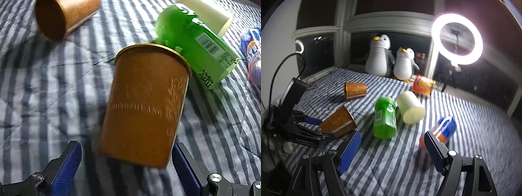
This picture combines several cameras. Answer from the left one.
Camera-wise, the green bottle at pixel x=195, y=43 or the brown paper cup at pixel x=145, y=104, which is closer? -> The brown paper cup
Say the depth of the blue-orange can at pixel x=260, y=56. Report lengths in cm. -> 20.5 cm
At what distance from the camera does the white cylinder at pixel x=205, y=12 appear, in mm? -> 220 mm
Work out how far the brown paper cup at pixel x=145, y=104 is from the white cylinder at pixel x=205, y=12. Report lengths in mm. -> 216 mm
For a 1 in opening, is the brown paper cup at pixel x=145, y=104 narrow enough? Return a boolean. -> False
